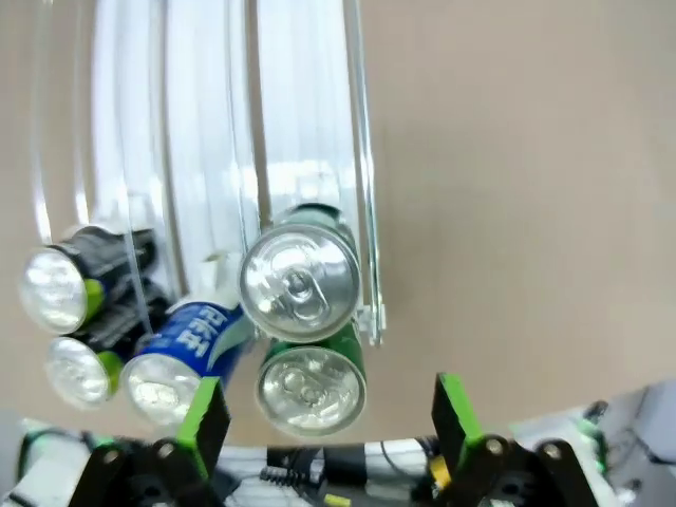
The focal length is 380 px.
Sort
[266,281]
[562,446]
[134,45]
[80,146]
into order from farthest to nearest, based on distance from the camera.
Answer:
[80,146] > [134,45] > [266,281] > [562,446]

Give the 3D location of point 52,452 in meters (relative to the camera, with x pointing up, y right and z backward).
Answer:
(-0.329, -0.496, -0.470)

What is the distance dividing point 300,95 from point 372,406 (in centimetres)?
26.8

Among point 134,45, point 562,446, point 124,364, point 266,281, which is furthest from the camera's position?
point 134,45

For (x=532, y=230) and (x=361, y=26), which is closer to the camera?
(x=361, y=26)

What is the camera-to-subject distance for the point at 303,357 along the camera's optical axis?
0.16 m

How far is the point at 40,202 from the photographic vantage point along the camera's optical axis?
0.929 feet

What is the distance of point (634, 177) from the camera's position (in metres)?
0.28

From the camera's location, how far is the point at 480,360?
321 millimetres

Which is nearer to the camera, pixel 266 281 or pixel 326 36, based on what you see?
pixel 266 281

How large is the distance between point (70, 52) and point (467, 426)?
1.307 feet

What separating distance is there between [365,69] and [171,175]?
0.17 m

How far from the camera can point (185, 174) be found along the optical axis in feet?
0.90

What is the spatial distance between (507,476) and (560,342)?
0.29 meters

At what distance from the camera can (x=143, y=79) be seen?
0.833 ft

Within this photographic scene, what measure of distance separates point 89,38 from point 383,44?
259 mm

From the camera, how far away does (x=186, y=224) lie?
282 millimetres

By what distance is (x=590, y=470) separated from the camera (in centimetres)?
38.9

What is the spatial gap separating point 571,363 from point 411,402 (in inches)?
6.63

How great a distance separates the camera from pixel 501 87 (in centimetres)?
26.4

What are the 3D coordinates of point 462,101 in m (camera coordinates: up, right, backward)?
(0.124, 0.095, -0.268)

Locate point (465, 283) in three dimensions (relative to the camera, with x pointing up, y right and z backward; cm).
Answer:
(-1.7, 10.4, -30.3)

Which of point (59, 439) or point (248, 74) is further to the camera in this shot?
point (59, 439)
